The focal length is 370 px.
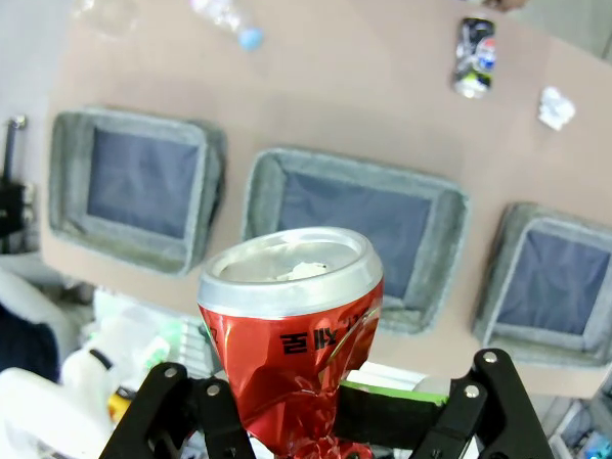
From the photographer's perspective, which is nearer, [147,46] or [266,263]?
[266,263]

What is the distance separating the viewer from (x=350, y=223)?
546 mm

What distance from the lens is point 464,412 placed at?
3.26 inches

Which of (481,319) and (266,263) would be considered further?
(481,319)

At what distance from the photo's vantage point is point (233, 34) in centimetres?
47.9

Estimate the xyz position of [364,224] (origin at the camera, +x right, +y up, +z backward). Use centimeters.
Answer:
(8.6, 0.8, -54.3)

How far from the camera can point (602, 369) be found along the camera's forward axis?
0.46 metres

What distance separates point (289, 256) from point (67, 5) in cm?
208.5

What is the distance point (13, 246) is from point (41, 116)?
80.2 cm

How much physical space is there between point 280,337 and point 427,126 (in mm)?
489

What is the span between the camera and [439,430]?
0.08 metres

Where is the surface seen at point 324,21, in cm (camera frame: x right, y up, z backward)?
(2.8, 30.1, -48.7)

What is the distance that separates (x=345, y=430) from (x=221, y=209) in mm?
500

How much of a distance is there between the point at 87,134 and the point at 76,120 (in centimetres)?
3.5

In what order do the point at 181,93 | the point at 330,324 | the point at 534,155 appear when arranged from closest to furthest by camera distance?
the point at 330,324 < the point at 534,155 < the point at 181,93

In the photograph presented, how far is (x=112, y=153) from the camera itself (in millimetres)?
568

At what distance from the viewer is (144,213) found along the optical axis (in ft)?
1.92

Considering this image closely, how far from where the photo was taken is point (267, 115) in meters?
0.53

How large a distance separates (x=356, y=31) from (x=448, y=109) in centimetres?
17.3

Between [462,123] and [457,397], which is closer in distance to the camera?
[457,397]

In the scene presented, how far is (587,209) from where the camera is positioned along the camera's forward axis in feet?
1.60

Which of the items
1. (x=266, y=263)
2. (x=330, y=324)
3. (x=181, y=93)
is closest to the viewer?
(x=330, y=324)

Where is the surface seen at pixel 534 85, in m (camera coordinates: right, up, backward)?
(0.344, 0.220, -0.463)
